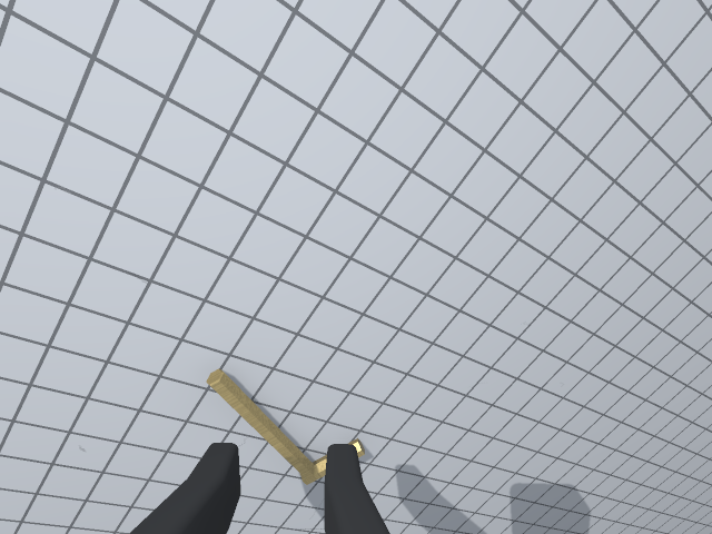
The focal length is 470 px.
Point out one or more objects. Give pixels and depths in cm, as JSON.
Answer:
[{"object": "hex key", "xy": [270, 428], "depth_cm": 18.6}]

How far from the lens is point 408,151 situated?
147 millimetres

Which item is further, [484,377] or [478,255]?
[484,377]

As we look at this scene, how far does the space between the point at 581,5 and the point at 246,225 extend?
0.119m

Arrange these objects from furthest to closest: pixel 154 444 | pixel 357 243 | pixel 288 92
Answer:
pixel 154 444
pixel 357 243
pixel 288 92

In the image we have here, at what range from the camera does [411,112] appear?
0.140 m

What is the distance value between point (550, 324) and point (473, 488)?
0.368 ft

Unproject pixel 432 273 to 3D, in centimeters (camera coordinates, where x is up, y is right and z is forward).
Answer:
(-0.2, 2.8, 17.3)

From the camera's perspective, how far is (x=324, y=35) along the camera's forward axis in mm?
124

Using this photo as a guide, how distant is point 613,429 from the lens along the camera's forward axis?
0.261 metres

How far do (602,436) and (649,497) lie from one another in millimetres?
102

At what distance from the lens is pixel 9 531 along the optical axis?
18.8cm

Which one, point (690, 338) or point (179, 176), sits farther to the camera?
point (690, 338)

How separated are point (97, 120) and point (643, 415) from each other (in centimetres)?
29.2

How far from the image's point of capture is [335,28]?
0.406 feet

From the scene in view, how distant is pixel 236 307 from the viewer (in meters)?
0.160

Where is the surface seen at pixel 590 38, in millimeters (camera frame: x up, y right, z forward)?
(69, 71, 142)

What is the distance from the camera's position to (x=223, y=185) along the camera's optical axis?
0.452 feet
